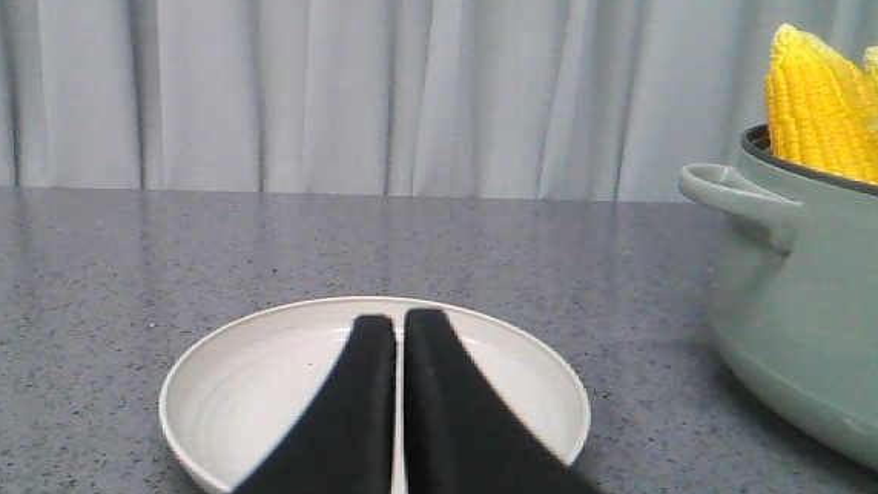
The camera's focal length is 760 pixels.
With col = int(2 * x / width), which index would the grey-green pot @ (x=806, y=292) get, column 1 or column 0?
column 1
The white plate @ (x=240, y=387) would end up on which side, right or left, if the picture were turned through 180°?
right
